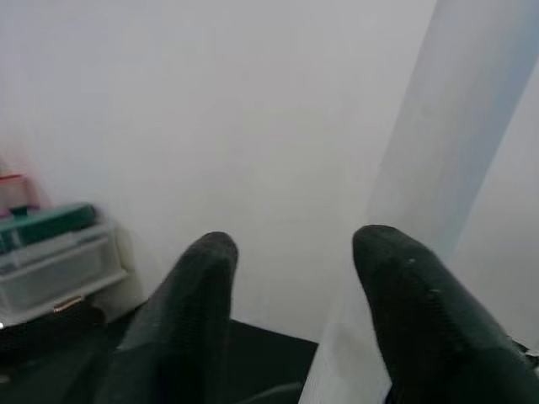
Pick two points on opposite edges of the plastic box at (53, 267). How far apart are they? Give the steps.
Real span ≈ 15.6 cm
Edge pixels: (45, 242), (65, 301)
Span in pixels = √((65 - 45)² + (301 - 242)²) = 62 px
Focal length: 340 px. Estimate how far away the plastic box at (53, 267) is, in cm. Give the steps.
Depth = focal length · real span / span in pixels = 340 · 15.6 / 62 = 85.5 cm
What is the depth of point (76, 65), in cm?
80.2
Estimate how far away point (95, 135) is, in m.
0.828
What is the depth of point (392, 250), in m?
0.080
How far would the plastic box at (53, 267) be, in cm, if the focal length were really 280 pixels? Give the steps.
Depth = focal length · real span / span in pixels = 280 · 15.6 / 62 = 70.5 cm
